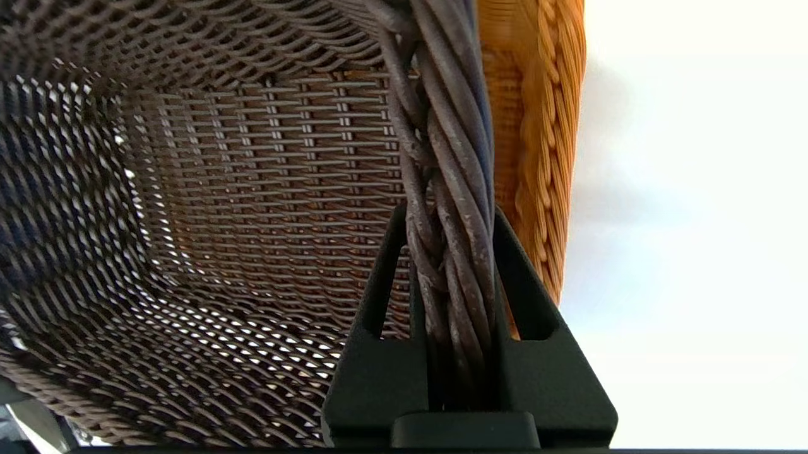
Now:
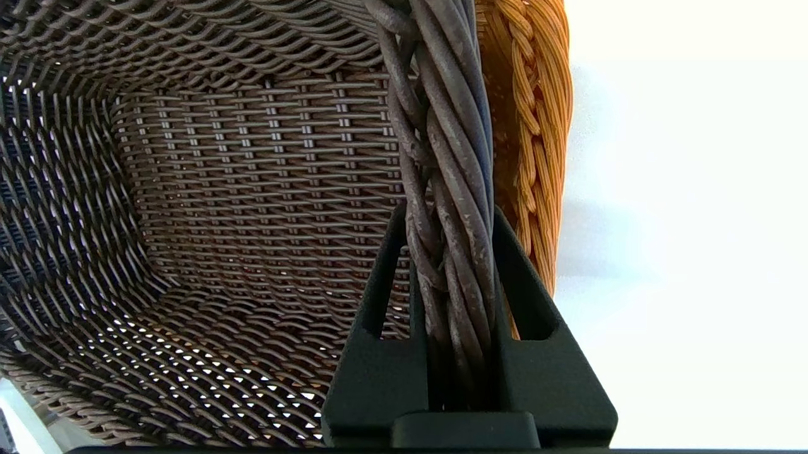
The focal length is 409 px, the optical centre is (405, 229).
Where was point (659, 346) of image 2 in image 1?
[666, 292]
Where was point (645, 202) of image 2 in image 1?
[654, 161]
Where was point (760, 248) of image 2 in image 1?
[757, 199]
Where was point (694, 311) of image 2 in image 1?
[697, 258]
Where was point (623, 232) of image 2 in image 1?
[634, 188]
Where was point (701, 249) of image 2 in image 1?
[703, 202]
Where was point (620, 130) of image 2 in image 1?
[632, 96]
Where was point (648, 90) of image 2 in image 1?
[657, 59]
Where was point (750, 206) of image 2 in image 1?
[748, 161]
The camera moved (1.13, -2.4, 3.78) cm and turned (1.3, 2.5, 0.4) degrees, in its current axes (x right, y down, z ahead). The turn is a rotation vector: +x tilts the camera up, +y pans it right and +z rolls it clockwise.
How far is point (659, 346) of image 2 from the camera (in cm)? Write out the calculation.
Match in image 1: (666, 292)
Lens distortion: small
Corrected for the turn = (666, 292) rotated by (-1.3, -2.5, -0.4) degrees = (643, 298)
Parallax in y = 298 - 346 = -48 px
Pixels from centre = 298 - 229 = 69 px
Depth = (focal length × move down - pixels from centre × move ahead) / parallax = (409 × (-2.4) - 69 × 3.78) / (-48) = (-981.6 - 260.82) / (-48) = -1242.42 / (-48) = 25.9 cm
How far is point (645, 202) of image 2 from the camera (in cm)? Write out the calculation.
Match in image 1: (654, 161)
Lens distortion: small
Corrected for the turn = (654, 161) rotated by (-1.3, -2.5, -0.4) degrees = (629, 170)
Parallax in y = 170 - 202 = -32 px
Pixels from centre = 170 - 229 = -59 px
Depth = (focal length × move down - pixels from centre × move ahead) / parallax = (409 × (-2.4) - (-59) × 3.78) / (-32) = (-981.6 - (-223.02)) / (-32) = -758.58 / (-32) = 23.7 cm
